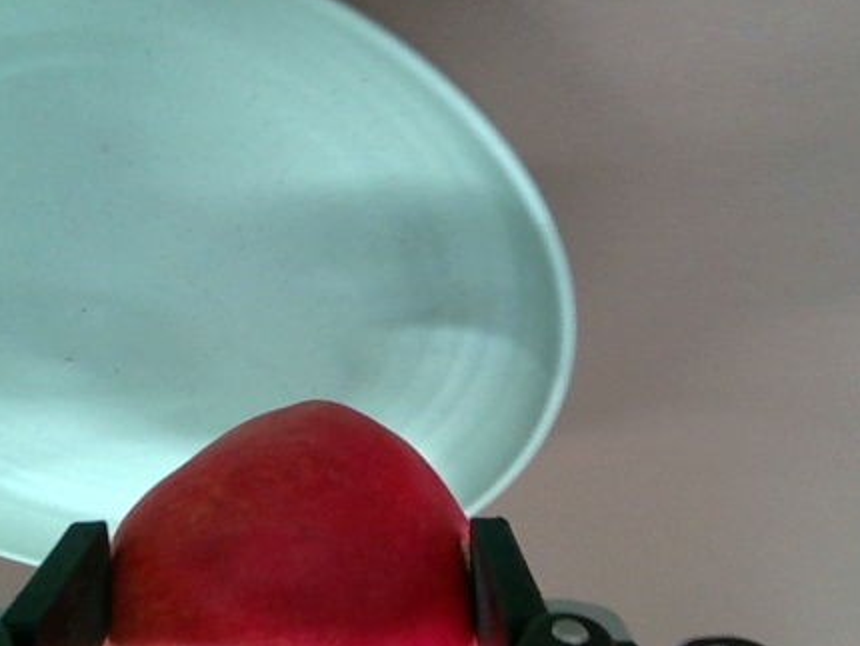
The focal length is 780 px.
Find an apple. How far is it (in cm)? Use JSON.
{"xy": [293, 575], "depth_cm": 12.6}
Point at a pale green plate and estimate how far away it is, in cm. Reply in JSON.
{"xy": [67, 195], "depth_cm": 19.1}
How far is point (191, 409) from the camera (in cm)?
24.2
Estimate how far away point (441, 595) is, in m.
0.133
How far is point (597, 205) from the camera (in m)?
0.194
